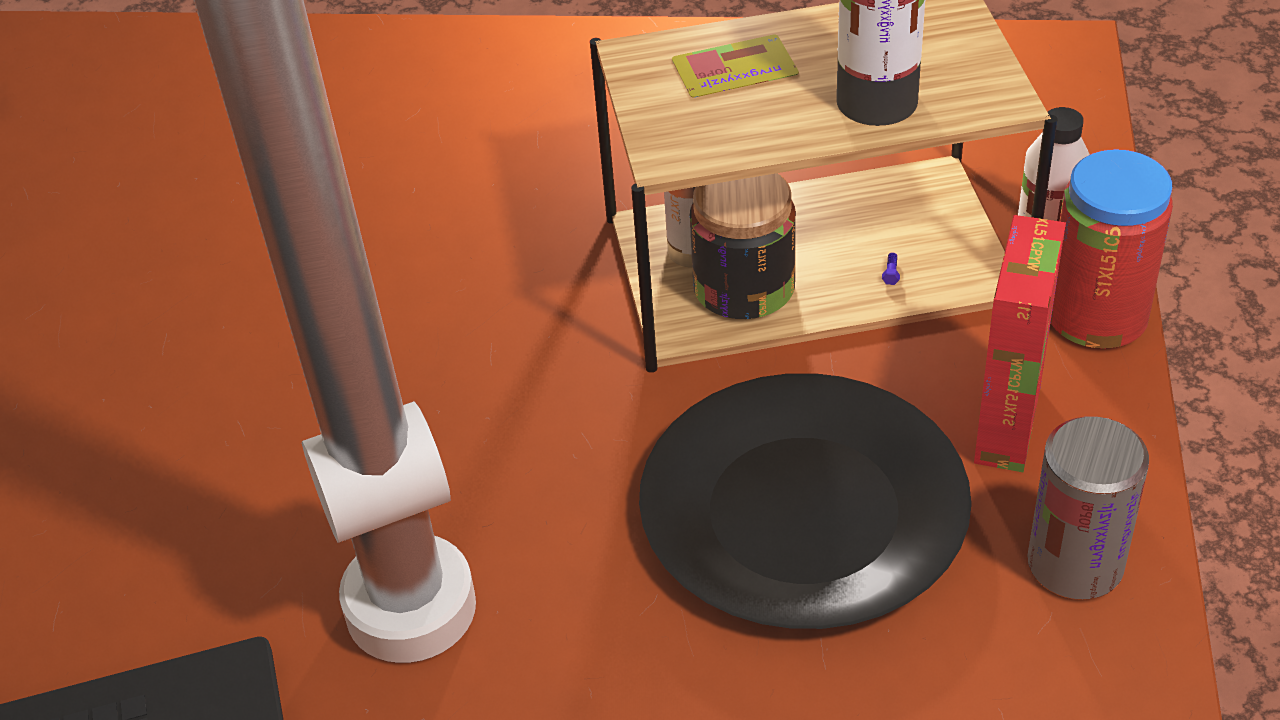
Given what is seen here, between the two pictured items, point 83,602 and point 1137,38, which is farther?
point 1137,38

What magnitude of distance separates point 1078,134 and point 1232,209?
4.407 feet

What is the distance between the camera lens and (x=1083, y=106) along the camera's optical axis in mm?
1576

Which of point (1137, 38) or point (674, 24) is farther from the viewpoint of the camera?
point (1137, 38)

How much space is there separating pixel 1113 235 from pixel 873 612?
334 millimetres

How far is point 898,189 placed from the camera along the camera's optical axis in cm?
149.9

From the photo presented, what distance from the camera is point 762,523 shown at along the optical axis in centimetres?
126.2

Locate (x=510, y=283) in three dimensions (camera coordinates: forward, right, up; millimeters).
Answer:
(1458, -108, 64)

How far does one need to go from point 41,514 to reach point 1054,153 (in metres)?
0.821

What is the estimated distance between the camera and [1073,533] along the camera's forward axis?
1.153 meters

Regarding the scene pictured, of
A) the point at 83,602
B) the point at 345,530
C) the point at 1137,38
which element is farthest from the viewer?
the point at 1137,38

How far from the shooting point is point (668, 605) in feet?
4.006

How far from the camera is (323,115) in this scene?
0.930 meters

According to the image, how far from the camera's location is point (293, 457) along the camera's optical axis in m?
1.337

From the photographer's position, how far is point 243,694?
117.6cm

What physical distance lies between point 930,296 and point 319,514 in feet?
1.672

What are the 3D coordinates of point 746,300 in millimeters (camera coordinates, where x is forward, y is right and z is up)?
(1378, 84, 47)
